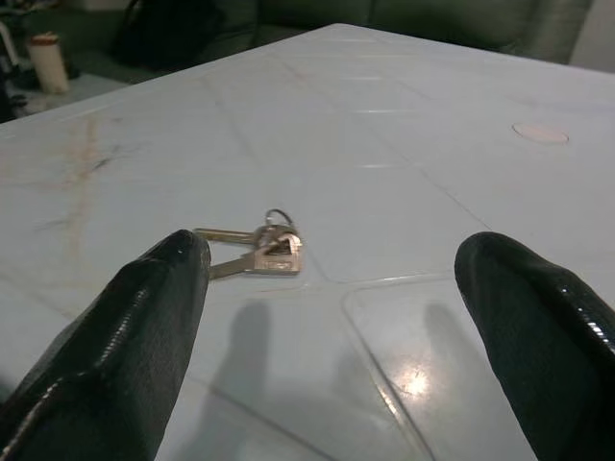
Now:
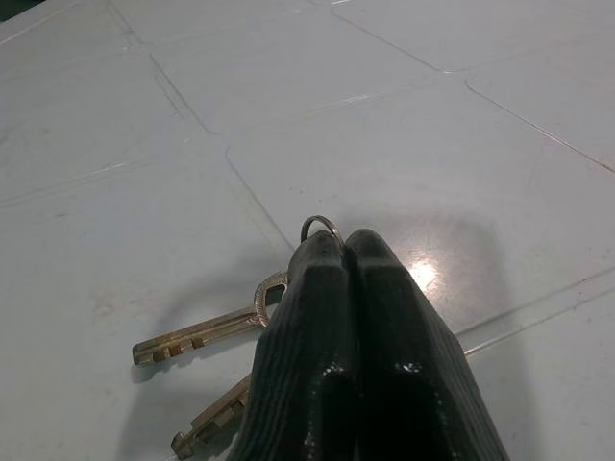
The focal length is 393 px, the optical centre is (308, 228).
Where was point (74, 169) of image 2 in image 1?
[188, 167]
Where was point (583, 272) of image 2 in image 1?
[444, 254]
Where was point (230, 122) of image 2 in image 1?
[278, 161]
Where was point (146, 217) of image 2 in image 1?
[225, 194]
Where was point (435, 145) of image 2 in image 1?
[391, 193]
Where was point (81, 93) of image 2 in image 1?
[193, 132]
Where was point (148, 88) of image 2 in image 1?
[233, 137]
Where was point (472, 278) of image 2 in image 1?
[387, 246]
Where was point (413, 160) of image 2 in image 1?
[376, 197]
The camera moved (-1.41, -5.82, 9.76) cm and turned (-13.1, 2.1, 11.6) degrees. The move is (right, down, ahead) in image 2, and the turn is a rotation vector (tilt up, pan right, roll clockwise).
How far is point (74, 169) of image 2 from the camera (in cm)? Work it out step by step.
Match in image 1: (188, 167)
Lens distortion: small
Without the rotation = (188, 167) rotated by (13.1, -2.1, -11.6) degrees = (145, 99)
Disparity in x = 145 − 74 = 71 px
Pixels from centre = 145 − 308 = -163 px
Depth = (focal length × move right − pixels from centre × move ahead) / disparity = (393 × (-1.41) − (-163) × 9.76) / 71 = (-554.13 − (-1590.88)) / 71 = 1036.75 / 71 = 14.6 cm
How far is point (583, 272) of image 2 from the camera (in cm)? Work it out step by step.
Match in image 1: (444, 254)
Lens distortion: small
Without the rotation = (444, 254) rotated by (13.1, -2.1, -11.6) degrees = (424, 138)
Disparity in x = 424 − 583 = -159 px
Pixels from centre = 424 − 308 = 116 px
Depth = (focal length × move right − pixels from centre × move ahead) / disparity = (393 × (-1.41) − 116 × 9.76) / (-159) = (-554.13 − 1132.16) / (-159) = -1686.29 / (-159) = 10.6 cm
